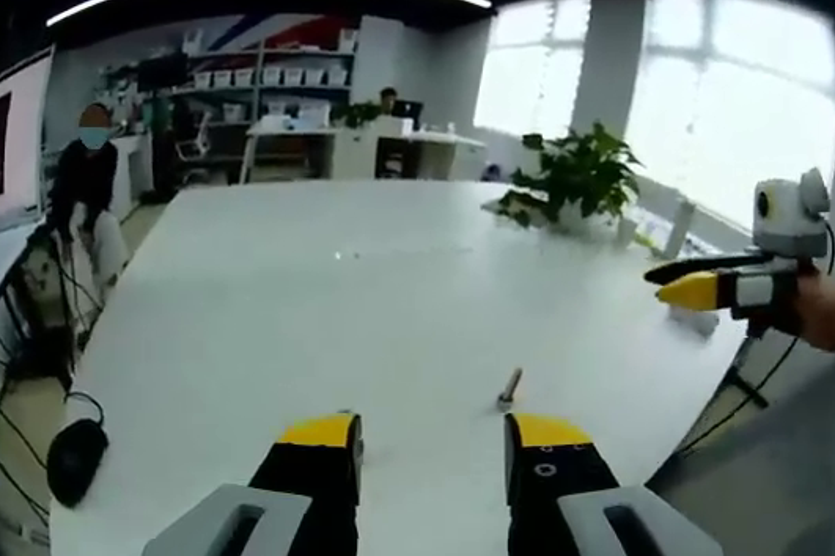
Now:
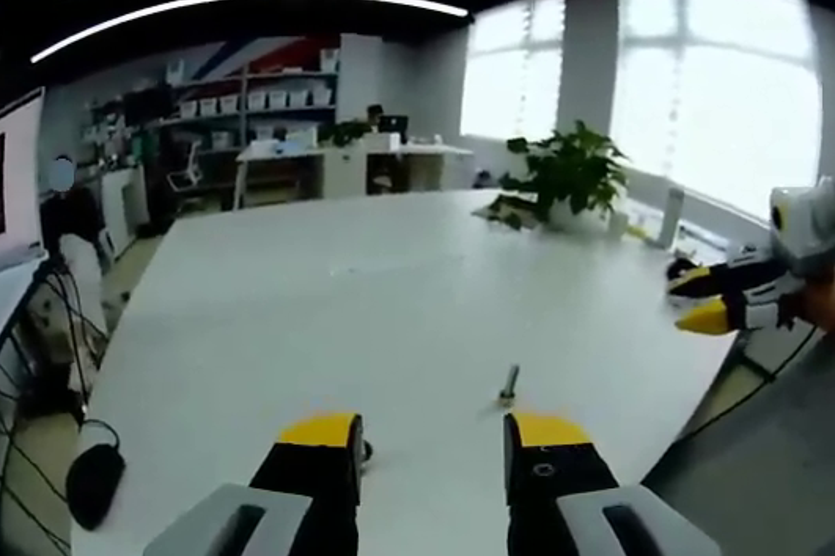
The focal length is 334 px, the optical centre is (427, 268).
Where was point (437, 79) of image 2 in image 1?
[455, 68]
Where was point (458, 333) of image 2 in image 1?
[461, 329]
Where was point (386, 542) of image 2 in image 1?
[374, 541]
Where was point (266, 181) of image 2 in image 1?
[275, 157]
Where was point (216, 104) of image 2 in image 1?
[230, 76]
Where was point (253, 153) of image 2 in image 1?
[264, 127]
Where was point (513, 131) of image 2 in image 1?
[529, 127]
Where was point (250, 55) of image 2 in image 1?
[268, 30]
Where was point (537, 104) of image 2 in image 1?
[554, 103]
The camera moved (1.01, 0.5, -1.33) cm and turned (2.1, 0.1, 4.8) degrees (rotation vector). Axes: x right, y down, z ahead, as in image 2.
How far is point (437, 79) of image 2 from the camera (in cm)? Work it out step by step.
Match in image 1: (455, 68)
Lens distortion: too large to triangulate
Depth by eye: about 459.2 cm
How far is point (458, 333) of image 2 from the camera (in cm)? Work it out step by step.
Match in image 1: (461, 329)
Lens distortion: small
Corrected for the turn = (461, 329) rotated by (-2.1, -0.1, -4.8) degrees = (466, 339)
Disparity in x = 466 - 458 = 8 px, too small to triangulate
Depth by eye: about 49.2 cm
